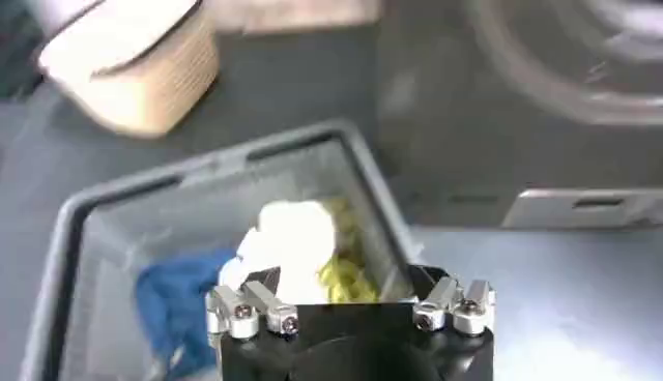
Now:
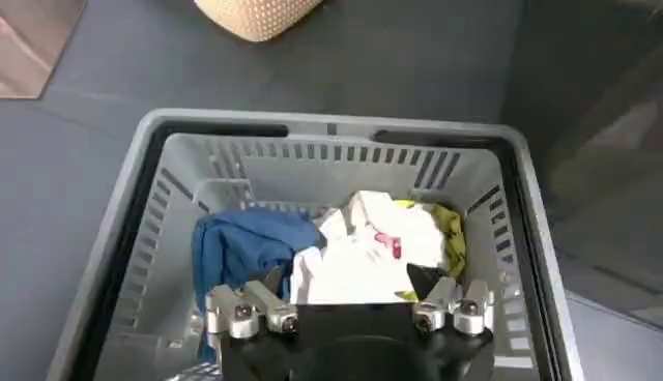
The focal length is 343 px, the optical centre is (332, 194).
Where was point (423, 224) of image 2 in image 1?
[312, 213]
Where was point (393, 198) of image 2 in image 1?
[289, 202]
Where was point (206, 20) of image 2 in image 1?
[113, 131]
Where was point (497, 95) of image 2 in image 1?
[364, 110]
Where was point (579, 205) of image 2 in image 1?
[404, 155]
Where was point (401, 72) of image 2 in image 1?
[285, 118]
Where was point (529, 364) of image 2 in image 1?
[394, 269]
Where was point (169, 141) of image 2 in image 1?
[89, 219]
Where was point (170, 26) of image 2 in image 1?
[82, 146]
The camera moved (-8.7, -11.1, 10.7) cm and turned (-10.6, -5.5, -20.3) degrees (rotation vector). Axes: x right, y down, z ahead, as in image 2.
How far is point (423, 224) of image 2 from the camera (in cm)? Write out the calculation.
Match in image 1: (312, 213)
Lens distortion: small
Without the rotation = (312, 213) rotated by (10.6, 5.5, 20.3) degrees = (350, 148)
Shift in y = 148 - 224 = -76 px
Pixels from centre = 148 - 194 = -46 px
Depth = (focal length * move down - pixels from centre * move ahead) / shift = (343 * (-11.1) - (-46) * 10.7) / (-76) = (-3807.3 - (-492.2)) / (-76) = -3315.1 / (-76) = 43.6 cm
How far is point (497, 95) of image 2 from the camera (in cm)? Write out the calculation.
Match in image 1: (364, 110)
Lens distortion: small
Without the rotation = (364, 110) rotated by (10.6, 5.5, 20.3) degrees = (441, 62)
Shift in x = 441 - 497 = -56 px
Pixels from centre = 441 - 332 = 109 px
Depth = (focal length * move right - pixels from centre * move ahead) / shift = (343 * (-8.7) - 109 * 10.7) / (-56) = (-2984.1 - 1166.3) / (-56) = -4150.4 / (-56) = 74.1 cm
